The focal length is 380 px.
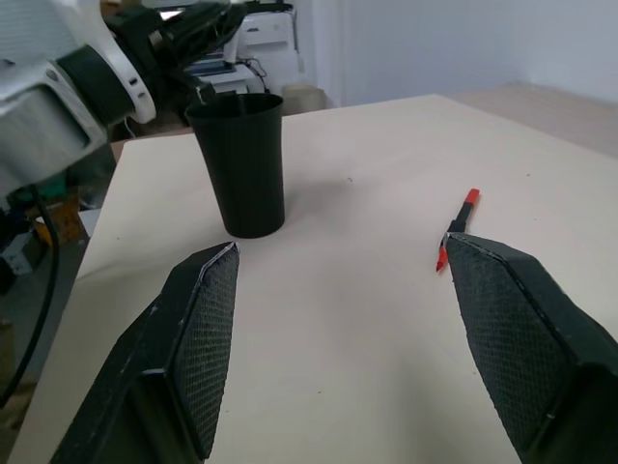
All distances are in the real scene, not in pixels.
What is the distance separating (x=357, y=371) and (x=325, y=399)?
0.079 feet

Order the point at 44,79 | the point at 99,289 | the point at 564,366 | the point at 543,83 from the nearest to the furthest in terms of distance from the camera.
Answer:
the point at 564,366
the point at 44,79
the point at 99,289
the point at 543,83

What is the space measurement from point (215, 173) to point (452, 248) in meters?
0.244

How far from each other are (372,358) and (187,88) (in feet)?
0.724

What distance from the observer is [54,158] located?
0.769 ft

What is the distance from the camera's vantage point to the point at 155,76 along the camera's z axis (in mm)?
262

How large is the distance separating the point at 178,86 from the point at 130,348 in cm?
25.4

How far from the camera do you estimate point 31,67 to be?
8.62 inches

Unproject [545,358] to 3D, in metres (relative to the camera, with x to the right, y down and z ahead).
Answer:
(0.040, 0.021, 0.062)

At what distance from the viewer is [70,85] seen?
0.227 metres

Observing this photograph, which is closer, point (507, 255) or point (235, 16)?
point (507, 255)

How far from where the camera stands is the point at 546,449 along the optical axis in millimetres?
63

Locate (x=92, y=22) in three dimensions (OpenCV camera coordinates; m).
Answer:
(-0.128, -0.127, 0.228)

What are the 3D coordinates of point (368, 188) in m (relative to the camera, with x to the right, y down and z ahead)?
(0.070, -0.048, 0.415)

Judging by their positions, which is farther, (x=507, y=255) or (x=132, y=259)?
(x=132, y=259)

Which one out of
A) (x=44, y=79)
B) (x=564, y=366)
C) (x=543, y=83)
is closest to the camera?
(x=564, y=366)

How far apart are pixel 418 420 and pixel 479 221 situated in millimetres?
214

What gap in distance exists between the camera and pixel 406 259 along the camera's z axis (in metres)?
0.302

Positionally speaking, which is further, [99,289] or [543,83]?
[543,83]

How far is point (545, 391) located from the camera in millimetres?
62

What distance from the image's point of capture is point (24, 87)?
0.696 feet

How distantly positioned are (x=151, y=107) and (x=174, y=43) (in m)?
0.047

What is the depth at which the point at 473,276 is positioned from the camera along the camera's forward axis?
0.085 meters
